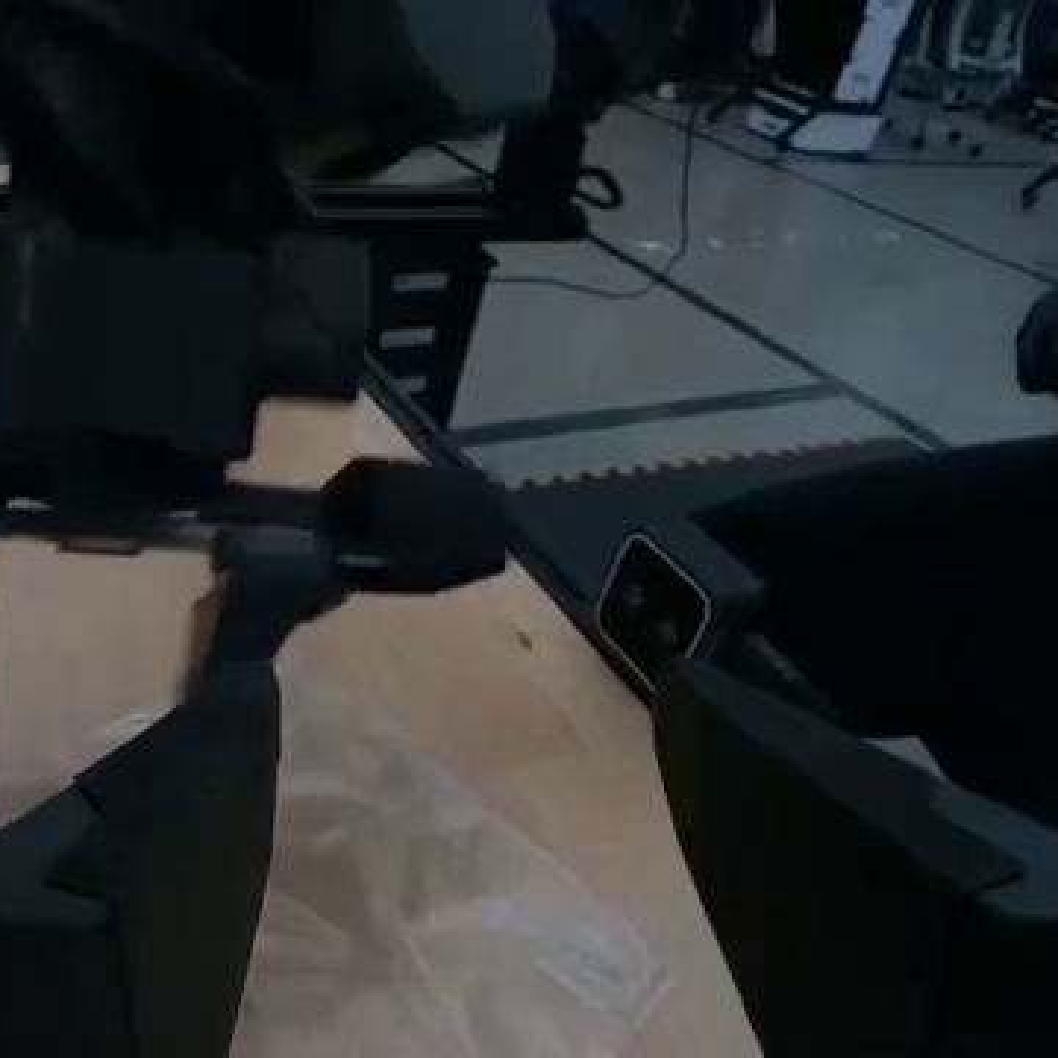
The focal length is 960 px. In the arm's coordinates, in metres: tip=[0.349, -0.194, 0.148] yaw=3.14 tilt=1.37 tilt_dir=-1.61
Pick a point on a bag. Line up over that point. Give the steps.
Bag: pixel (418, 880)
Where the gripper would land: below the picture
Error right in the picture ≈ 0.018 m
Error up in the picture ≈ 0.089 m
Picture right, in the arm's axes = (cos(yaw), sin(yaw)) = (cos(3.14), sin(3.14)) = (-1.000, 0.002)
Picture up, in the arm's axes = (-sin(yaw), cos(yaw)) = (-0.002, -1.000)
Move = error right * picture right + error up * picture up = 0.018 * (-1.000, 0.002) + 0.089 * (-0.002, -1.000) = (-0.018, -0.089) m
Goal = tip + move = (0.349, -0.194) + (-0.018, -0.089) = (0.331, -0.283) m
Distance to move = sqrt((-0.018)^2 + (-0.089)^2) = 0.091 m
Already lined up (within 0.02 m)? 0.091 >= 0.02, so no
